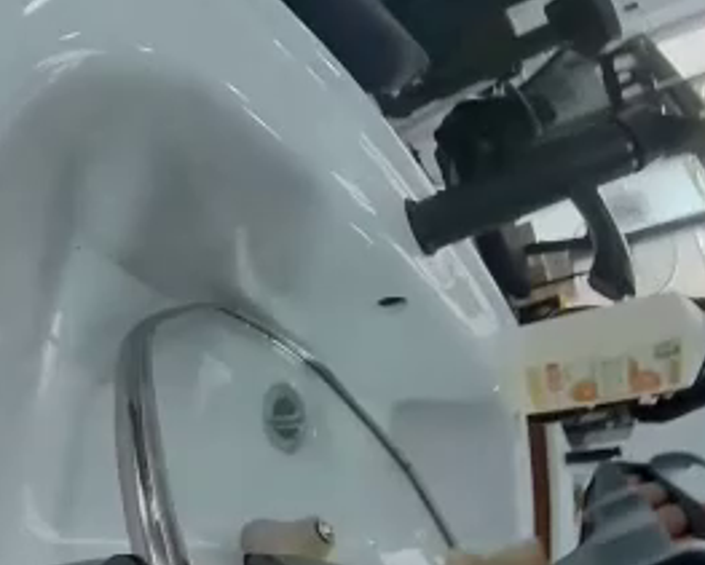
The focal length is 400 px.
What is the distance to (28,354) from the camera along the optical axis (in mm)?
134

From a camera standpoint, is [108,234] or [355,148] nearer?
[108,234]

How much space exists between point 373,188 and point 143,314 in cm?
16.2

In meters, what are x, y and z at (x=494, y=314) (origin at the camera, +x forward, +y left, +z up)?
(0.469, -0.156, -0.032)

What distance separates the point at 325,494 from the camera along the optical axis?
1.012 feet

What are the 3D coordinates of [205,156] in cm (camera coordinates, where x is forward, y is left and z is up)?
(18.5, 6.6, 6.3)

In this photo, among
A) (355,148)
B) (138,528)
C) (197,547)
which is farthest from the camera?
(355,148)

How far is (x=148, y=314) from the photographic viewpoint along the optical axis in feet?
0.686

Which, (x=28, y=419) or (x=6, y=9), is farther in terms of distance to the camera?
(x=28, y=419)

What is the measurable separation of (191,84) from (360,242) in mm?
136

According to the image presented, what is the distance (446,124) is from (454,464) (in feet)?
3.669

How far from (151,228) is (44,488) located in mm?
142

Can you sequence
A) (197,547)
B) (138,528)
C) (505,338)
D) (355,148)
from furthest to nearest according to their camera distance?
(505,338) → (355,148) → (197,547) → (138,528)

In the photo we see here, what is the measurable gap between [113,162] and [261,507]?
23.0 cm

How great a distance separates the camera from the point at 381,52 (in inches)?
17.28

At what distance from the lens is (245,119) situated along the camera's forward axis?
18.6 centimetres

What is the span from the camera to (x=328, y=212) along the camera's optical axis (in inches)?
9.37

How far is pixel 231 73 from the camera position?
180 mm

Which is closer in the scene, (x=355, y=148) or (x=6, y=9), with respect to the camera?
(x=6, y=9)

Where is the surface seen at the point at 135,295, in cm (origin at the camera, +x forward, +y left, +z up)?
(20.5, 11.9, -0.5)

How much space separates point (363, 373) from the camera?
368 millimetres

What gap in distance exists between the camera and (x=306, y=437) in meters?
0.311

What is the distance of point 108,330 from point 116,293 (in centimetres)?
2.3
